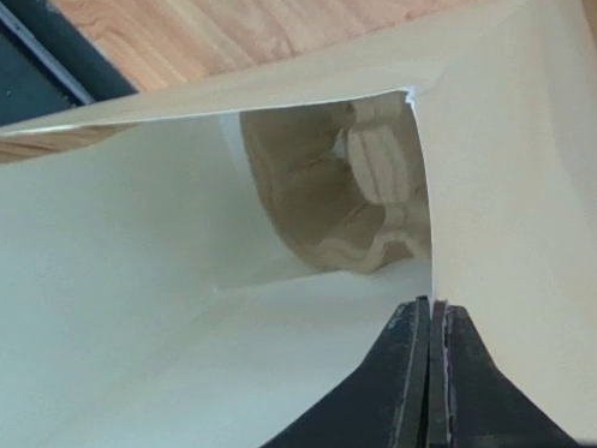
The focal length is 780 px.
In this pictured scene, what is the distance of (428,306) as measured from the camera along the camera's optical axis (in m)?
0.136

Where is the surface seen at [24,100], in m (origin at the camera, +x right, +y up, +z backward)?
(-0.165, 0.076, -0.509)

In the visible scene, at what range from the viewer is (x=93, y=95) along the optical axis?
0.497 m

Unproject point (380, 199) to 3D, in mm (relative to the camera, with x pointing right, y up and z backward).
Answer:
(44, 13, -404)

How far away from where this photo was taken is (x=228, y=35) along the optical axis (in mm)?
435

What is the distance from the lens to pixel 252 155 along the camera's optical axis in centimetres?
40.4

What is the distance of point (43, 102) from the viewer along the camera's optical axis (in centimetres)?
50.4

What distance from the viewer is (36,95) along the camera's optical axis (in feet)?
1.652

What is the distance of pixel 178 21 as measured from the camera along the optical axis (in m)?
0.446

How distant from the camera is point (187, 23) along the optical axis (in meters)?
0.444

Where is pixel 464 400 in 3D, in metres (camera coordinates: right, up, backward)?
(0.020, -0.021, -0.091)

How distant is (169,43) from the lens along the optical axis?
454mm
